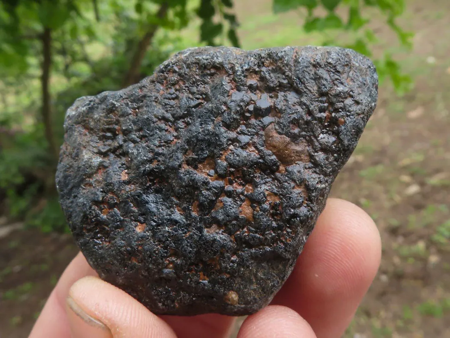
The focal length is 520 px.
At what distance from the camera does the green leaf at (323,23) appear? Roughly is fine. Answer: 68 cm
